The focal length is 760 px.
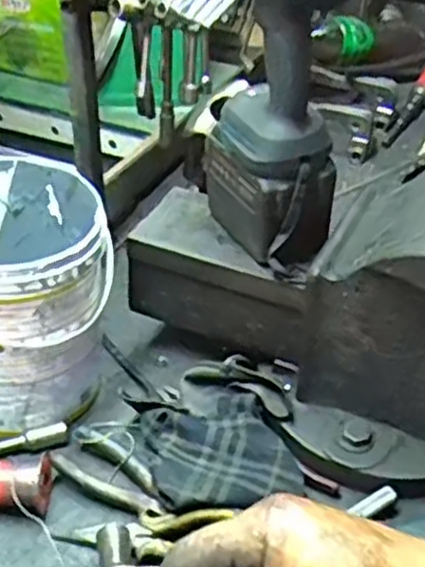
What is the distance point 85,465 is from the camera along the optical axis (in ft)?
2.297

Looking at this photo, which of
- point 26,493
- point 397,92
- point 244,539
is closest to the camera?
point 244,539

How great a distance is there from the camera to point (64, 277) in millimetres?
629

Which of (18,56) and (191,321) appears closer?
(191,321)

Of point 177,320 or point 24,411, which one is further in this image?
point 177,320

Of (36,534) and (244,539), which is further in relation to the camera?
(36,534)

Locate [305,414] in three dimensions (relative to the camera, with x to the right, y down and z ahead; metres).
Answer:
(0.087, 0.123, 0.703)

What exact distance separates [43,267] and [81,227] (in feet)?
0.461

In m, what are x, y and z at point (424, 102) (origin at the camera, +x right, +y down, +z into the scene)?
(0.343, -0.292, 1.235)

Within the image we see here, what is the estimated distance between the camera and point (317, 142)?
2.044 feet

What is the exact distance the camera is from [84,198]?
28.03 inches

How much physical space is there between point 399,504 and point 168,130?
0.460 meters

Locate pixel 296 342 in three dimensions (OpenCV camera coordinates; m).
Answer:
(0.077, 0.054, 0.691)

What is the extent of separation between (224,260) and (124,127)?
2.348 ft

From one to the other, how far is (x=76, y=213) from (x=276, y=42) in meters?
0.256

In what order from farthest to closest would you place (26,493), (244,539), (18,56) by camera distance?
(18,56) > (26,493) > (244,539)

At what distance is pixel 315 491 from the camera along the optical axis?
0.663 m

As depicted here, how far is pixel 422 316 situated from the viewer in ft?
1.909

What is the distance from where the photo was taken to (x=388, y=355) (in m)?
0.637

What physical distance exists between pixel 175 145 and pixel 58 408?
1.442ft

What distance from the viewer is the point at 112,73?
4.309ft

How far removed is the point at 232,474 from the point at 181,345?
21.5 centimetres

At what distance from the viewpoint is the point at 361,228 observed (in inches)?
25.96
